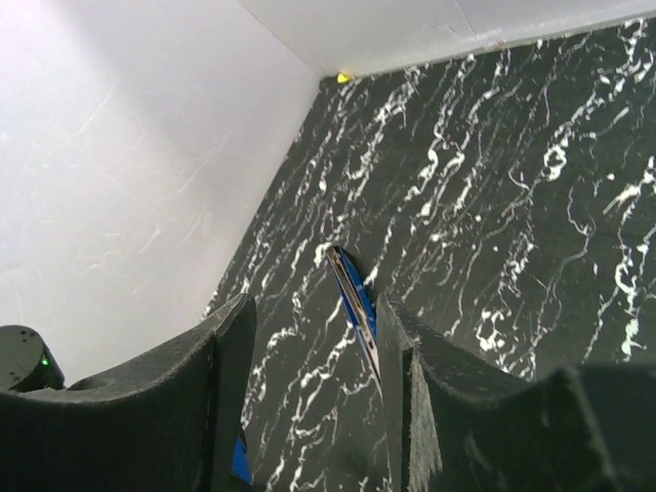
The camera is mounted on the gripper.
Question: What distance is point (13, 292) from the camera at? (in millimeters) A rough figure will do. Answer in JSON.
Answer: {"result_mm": 715}

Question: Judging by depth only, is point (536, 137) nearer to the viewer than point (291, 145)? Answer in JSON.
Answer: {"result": true}

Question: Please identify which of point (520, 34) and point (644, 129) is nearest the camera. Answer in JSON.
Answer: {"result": "point (644, 129)"}

